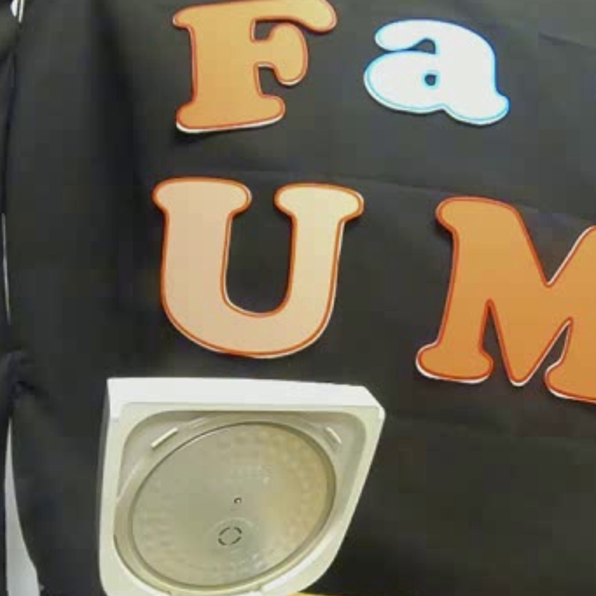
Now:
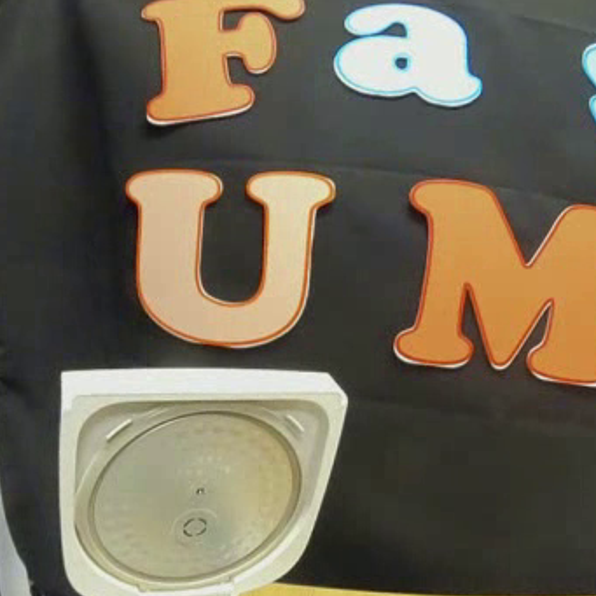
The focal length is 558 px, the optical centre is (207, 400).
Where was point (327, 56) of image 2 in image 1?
[357, 70]
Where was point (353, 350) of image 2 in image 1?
[376, 363]
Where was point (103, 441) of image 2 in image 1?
[148, 449]
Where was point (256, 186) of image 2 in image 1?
[284, 197]
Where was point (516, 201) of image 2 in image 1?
[539, 221]
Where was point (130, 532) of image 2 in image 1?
[166, 539]
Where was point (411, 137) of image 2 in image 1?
[439, 153]
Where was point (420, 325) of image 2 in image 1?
[442, 340]
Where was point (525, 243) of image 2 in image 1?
[546, 263]
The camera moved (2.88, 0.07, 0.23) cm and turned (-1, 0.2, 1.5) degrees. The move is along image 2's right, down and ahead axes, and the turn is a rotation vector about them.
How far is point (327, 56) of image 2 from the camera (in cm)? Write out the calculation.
Match in image 1: (357, 70)
Lens distortion: too large to triangulate
Estimated depth ≈ 65.0 cm
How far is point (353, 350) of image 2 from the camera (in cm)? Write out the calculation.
Match in image 1: (376, 363)
Lens distortion: too large to triangulate
Estimated depth ≈ 75.2 cm
